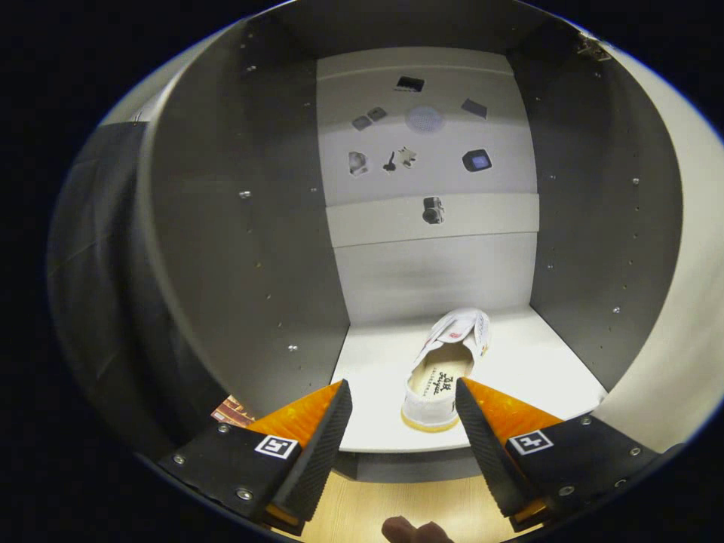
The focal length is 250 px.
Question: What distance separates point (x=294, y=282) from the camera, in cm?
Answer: about 26.4 cm

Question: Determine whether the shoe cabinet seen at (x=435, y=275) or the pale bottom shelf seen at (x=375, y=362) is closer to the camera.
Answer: the pale bottom shelf

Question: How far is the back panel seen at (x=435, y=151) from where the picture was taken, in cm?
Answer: about 32.4 cm

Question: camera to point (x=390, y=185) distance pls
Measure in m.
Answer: about 0.355 m

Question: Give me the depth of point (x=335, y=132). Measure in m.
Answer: about 0.335 m

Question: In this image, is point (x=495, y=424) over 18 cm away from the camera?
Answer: nope

